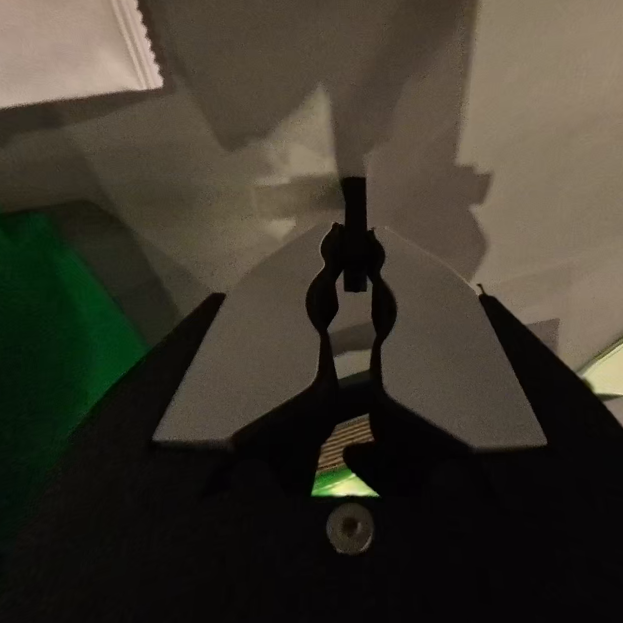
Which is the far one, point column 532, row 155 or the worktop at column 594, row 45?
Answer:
Point column 532, row 155.
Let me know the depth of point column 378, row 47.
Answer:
11.5 cm.
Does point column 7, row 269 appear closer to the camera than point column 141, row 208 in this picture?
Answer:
Yes.
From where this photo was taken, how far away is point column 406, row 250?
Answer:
10.8 cm.
